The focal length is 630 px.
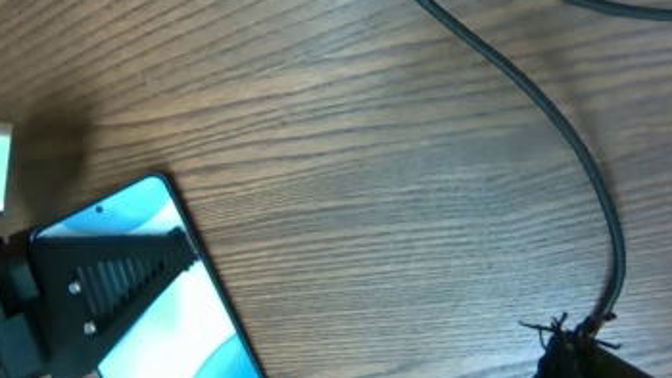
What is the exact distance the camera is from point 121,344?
334mm

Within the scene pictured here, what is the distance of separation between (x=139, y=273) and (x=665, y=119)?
9.68 inches

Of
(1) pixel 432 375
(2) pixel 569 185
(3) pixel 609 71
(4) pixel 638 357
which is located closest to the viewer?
(3) pixel 609 71

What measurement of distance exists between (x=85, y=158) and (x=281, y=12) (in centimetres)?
14.4

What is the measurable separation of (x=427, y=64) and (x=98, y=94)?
17.4 centimetres

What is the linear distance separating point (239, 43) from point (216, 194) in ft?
0.271

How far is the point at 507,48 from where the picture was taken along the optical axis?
27.2 cm

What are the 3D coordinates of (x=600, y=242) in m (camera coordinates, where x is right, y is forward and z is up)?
(0.115, 0.293, -0.023)

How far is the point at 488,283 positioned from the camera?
0.312 m

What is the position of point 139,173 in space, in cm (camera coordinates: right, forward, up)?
(-10.9, 33.6, 0.8)

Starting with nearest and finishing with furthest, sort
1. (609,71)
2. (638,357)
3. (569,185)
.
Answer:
(609,71)
(569,185)
(638,357)

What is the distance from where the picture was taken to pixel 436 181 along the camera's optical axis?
0.299 meters

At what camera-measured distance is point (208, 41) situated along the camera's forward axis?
0.299 m

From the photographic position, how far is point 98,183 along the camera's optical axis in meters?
0.344

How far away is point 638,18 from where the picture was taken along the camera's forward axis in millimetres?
256

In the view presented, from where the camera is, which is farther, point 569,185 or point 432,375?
point 432,375

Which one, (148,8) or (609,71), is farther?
(148,8)

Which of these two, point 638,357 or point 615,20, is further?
point 638,357

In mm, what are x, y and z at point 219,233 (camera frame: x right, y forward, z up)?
(-64, 337, -24)

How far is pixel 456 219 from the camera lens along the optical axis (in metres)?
0.304

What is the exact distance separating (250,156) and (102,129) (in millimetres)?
88

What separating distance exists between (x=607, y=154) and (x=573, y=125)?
1.9cm

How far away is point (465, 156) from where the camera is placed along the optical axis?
0.292 meters
